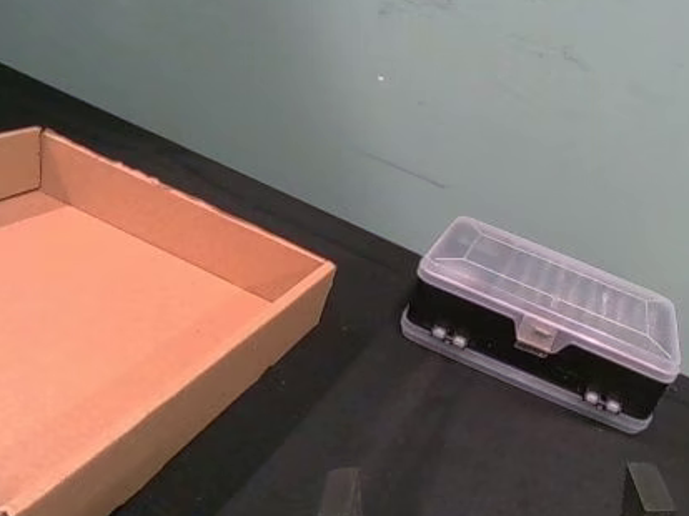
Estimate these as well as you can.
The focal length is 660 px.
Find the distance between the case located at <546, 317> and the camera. Approximately 36.0 cm
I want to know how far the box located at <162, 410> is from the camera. Approximately 23.0 cm
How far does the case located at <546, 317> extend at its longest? Approximately 15.1 cm
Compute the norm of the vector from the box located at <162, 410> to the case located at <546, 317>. Approximately 20.4 cm
